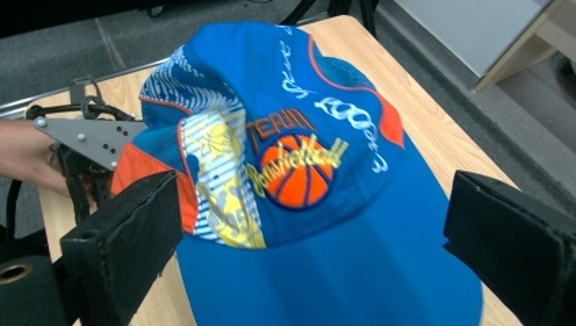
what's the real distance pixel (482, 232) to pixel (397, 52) 1.65 meters
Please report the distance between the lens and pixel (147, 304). 0.32 meters
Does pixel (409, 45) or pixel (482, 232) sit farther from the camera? Pixel (409, 45)
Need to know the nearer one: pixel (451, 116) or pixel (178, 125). Pixel (178, 125)
